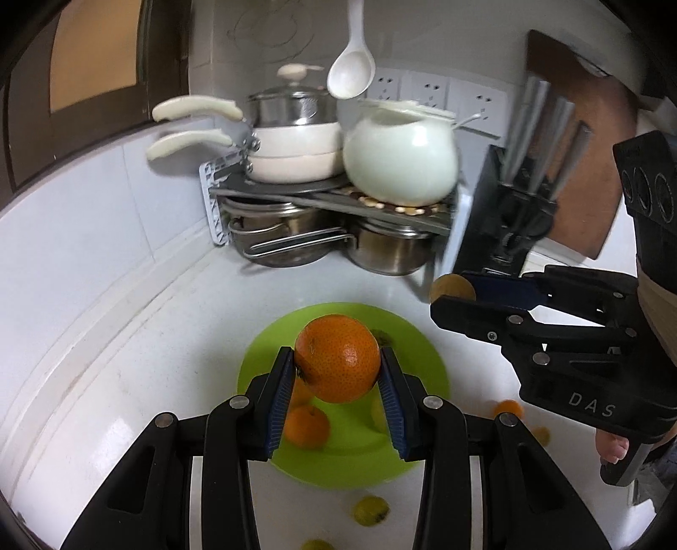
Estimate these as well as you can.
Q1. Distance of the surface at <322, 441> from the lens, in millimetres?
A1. I'd estimate 195 mm.

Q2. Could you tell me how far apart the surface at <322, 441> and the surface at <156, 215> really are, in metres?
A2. Looks like 0.387 m.

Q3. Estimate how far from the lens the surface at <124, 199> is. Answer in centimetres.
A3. It's about 26.1 cm away.

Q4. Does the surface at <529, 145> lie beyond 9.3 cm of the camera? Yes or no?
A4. Yes

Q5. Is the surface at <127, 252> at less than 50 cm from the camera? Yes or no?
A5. Yes

